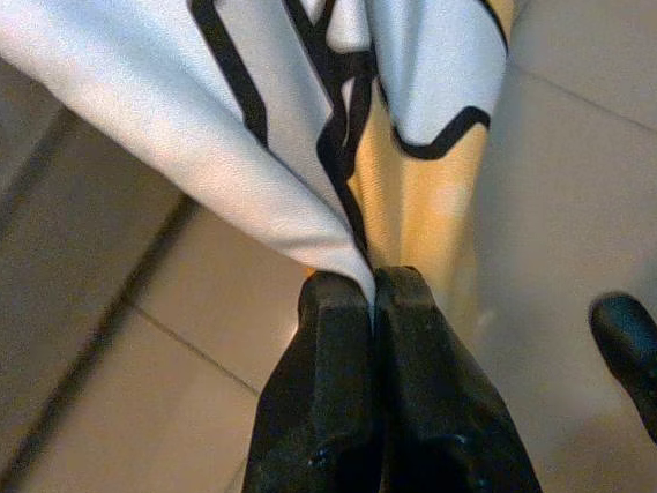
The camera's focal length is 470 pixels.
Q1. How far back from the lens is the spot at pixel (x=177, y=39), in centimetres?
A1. About 8 centimetres

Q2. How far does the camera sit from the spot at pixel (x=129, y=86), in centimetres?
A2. About 8 centimetres

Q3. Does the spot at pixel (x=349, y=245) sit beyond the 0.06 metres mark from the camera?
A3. Yes

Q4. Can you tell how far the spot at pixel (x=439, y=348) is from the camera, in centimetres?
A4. About 7 centimetres

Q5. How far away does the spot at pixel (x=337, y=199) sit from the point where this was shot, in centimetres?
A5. About 9 centimetres

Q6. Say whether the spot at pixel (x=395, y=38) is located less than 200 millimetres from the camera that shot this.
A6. Yes

